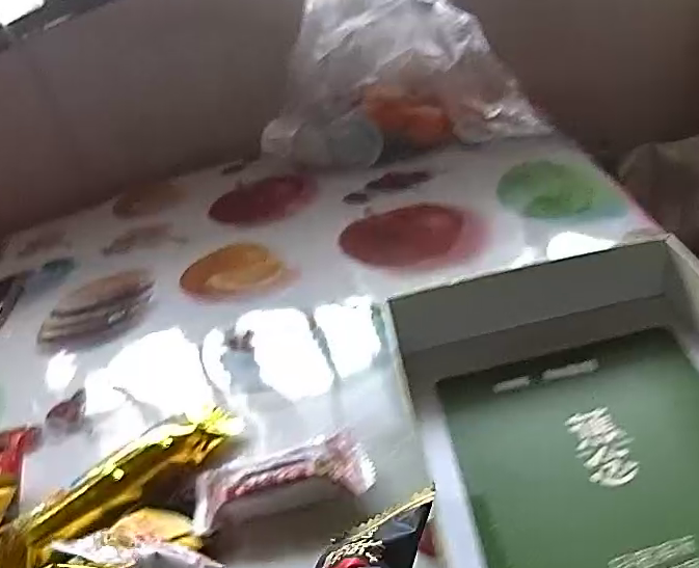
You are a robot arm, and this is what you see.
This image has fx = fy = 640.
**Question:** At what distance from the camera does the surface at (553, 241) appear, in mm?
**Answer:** About 373 mm.

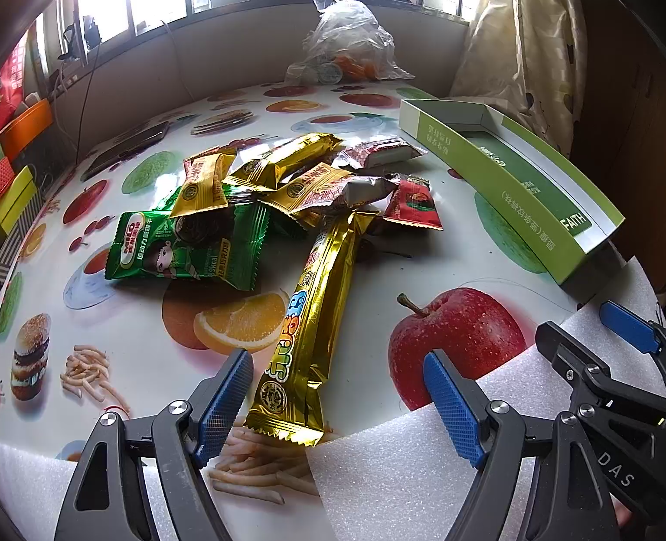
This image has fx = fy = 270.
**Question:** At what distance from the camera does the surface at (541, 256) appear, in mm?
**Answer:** About 152 mm.

